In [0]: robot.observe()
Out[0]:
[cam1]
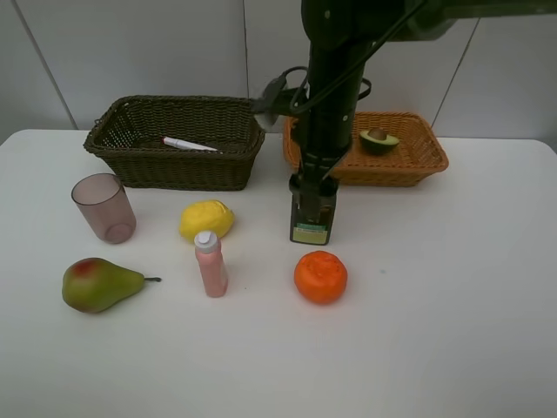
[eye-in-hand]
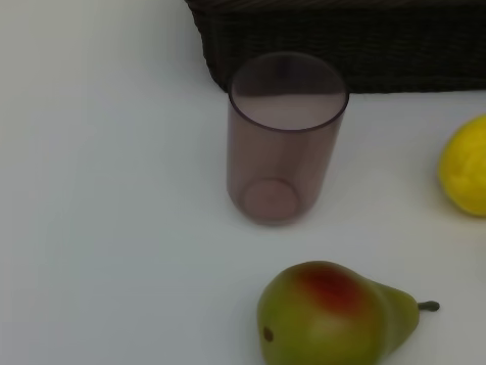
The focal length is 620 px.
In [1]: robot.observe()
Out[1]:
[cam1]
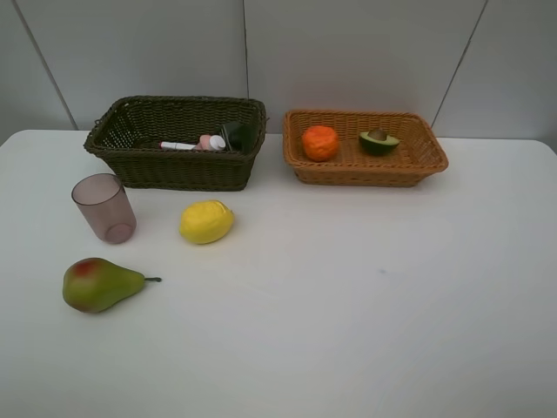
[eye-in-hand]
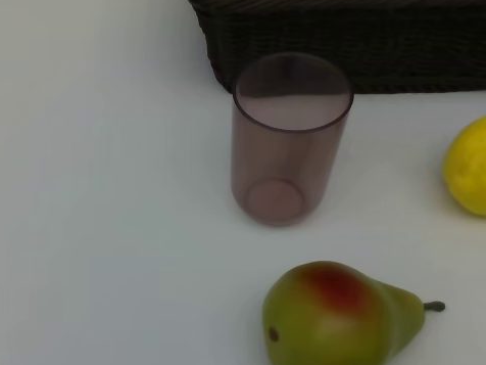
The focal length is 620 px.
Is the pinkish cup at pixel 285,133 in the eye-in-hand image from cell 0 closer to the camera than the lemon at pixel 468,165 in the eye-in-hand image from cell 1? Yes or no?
yes
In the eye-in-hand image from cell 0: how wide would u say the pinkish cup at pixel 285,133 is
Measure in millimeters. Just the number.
56
